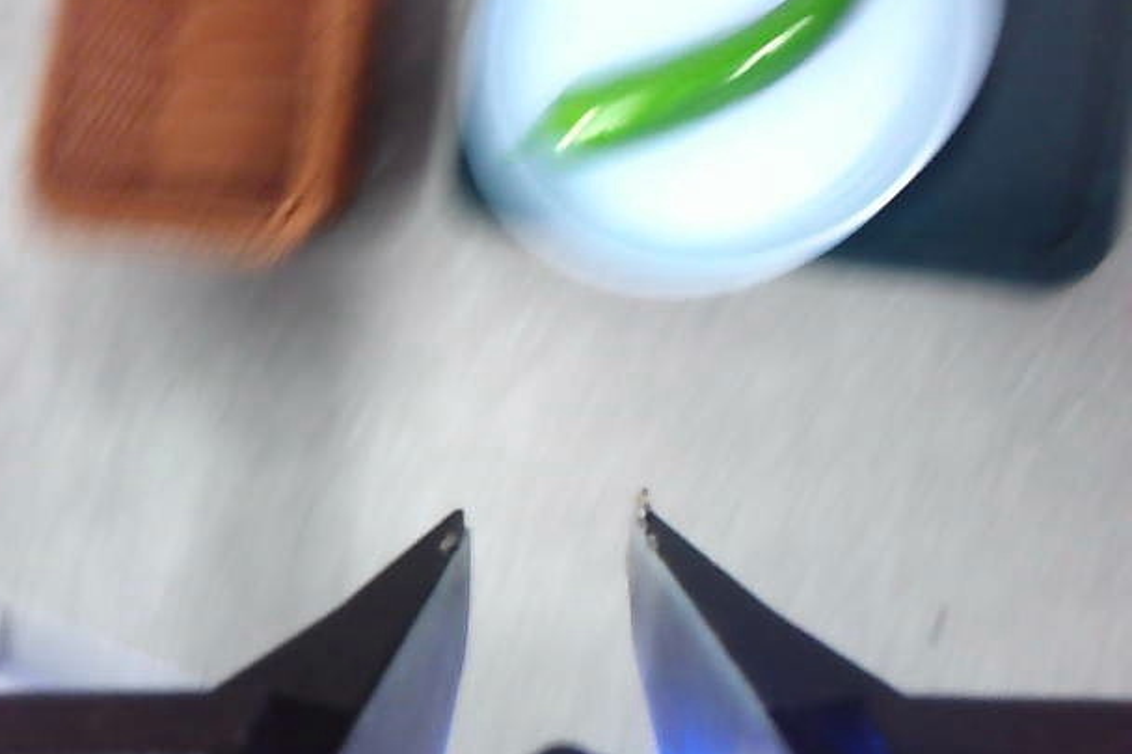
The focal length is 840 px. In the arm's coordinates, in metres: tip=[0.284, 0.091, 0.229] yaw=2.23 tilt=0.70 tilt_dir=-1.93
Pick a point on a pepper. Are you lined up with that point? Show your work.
Pepper: pixel (617, 110)
Spot straight below the gripper: (779, 560)
Gap right in the picture ~ -0.058 m
Gap up in the picture ~ 0.190 m
Picture right, in the arm's axes = (cos(yaw), sin(yaw)) = (cos(2.23), sin(2.23)) = (-0.612, 0.790)
Picture up, in the arm's axes = (-sin(yaw), cos(yaw)) = (-0.790, -0.612)
Move = gap right * picture right + gap up * picture up = -0.058 * (-0.612, 0.790) + 0.190 * (-0.790, -0.612) = (-0.115, -0.162) m
New position = tip + move = (0.284, 0.091) + (-0.115, -0.162) = (0.169, -0.071) m
Length of the move = sqrt((-0.115)**2 + (-0.162)**2) = 0.199 m
Lined up (within 0.02 m)? 0.199 >= 0.02, so no
